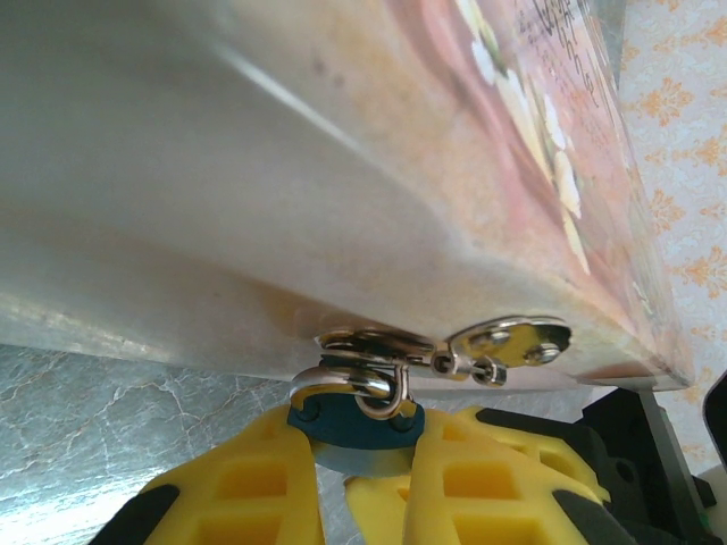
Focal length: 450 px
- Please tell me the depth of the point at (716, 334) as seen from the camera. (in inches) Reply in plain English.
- 20.3 in.
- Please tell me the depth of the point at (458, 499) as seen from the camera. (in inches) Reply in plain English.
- 2.4 in.
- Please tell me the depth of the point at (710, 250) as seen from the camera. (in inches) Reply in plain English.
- 20.6 in.
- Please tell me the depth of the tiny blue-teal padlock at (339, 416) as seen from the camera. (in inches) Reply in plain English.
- 3.1 in.
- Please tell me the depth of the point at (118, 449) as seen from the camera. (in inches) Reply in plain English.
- 5.7 in.
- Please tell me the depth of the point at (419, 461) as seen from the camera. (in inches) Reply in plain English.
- 2.8 in.
